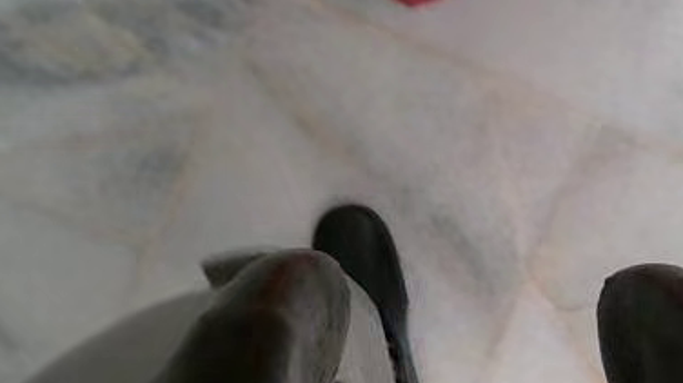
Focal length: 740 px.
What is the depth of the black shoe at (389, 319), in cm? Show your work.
True size ~ 16.6 cm
Endpoints: (336, 207), (418, 381)
Apparent size = sqrt((418 - 336)**2 + (381 - 207)**2) = 192 px
Depth = focal length * true size / apparent size = 740 * 16.6 / 192 = 64.0 cm
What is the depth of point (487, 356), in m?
0.64
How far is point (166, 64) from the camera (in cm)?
62.1
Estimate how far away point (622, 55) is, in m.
0.61
